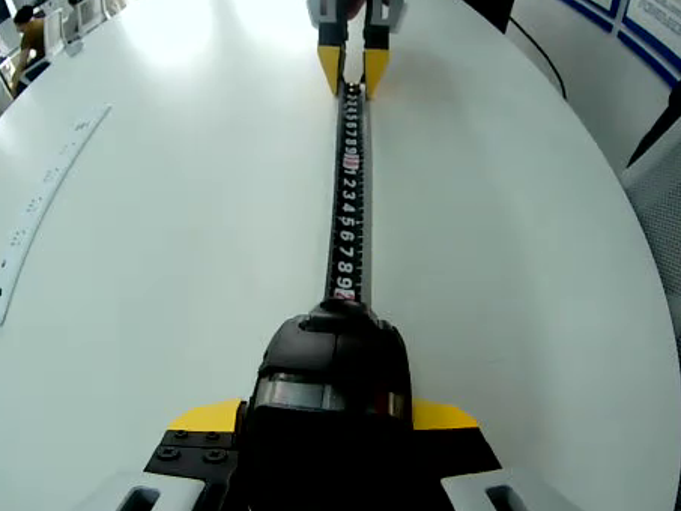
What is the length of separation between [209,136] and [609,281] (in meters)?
0.340

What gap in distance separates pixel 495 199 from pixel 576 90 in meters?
1.314

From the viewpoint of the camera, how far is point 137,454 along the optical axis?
0.125 m

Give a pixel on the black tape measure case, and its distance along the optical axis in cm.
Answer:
(326, 417), 6.4 cm

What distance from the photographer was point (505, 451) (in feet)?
0.416

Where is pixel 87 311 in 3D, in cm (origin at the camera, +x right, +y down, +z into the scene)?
(-17.2, 4.0, 16.6)

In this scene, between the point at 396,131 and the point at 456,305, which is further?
the point at 396,131

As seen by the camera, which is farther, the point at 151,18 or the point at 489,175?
the point at 151,18

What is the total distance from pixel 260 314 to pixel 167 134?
8.03 inches

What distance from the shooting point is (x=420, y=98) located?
0.876 feet

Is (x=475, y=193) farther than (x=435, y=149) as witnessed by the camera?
No

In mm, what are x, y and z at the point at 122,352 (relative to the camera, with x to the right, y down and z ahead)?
(-131, 60, 154)

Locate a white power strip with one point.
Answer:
(44, 206)

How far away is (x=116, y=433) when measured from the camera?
0.424 feet

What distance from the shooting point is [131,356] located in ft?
0.503

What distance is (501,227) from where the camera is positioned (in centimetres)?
19.4

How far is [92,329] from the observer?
6.30 inches

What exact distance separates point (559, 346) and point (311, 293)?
0.498ft

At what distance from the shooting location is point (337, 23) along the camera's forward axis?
0.222 meters
